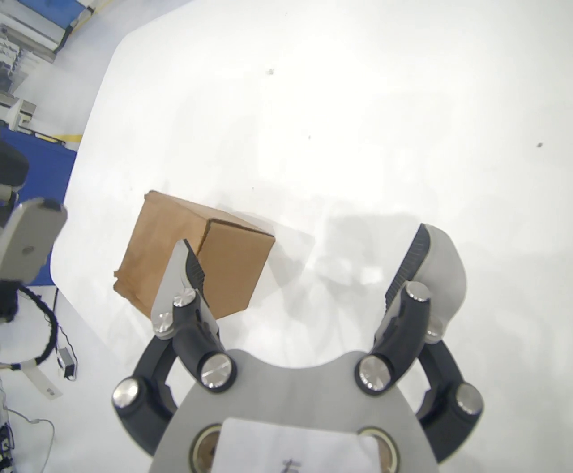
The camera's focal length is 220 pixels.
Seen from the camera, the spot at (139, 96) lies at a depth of 0.381 m.
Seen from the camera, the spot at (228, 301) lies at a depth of 0.177 m.
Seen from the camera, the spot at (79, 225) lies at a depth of 0.403 m.
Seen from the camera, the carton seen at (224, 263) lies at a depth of 0.156 m.
